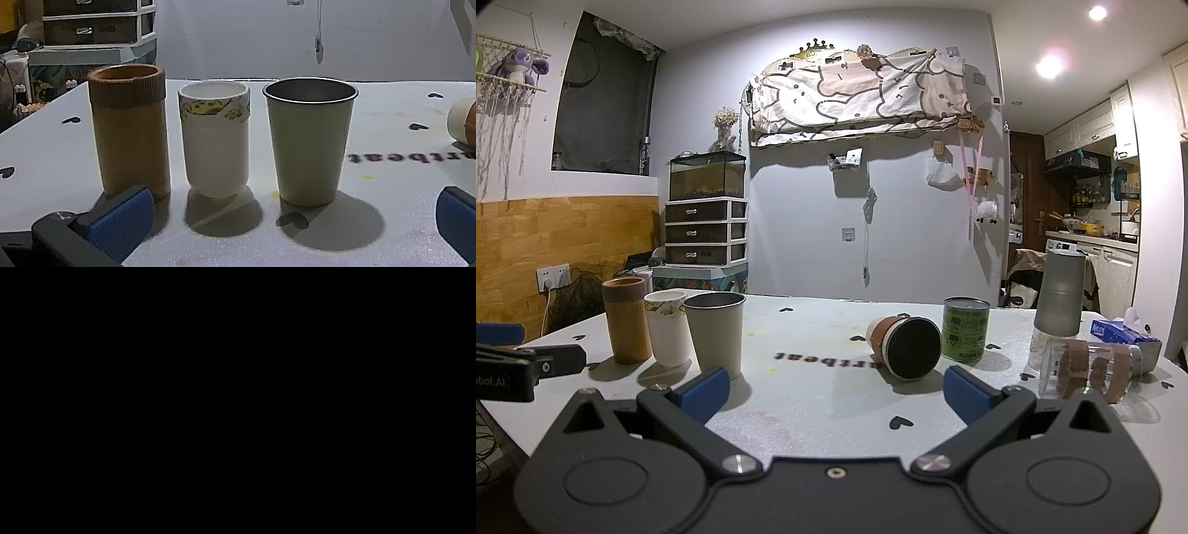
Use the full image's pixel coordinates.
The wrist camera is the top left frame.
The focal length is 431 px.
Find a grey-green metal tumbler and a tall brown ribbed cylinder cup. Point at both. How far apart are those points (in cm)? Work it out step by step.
Grey-green metal tumbler: pixel (309, 139), depth: about 35.6 cm
Tall brown ribbed cylinder cup: pixel (128, 127), depth: about 34.8 cm
Difference across the image: about 15.5 cm
Depth difference = 35.6 - 34.8 = 0.8 cm
Distance = sqrt(difference across the image^2 + depth difference^2) = sqrt(15.5^2 + 0.8^2) = 15.5 cm
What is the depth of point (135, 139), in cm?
35.3
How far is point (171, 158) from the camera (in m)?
0.472
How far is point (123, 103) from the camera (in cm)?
34.1
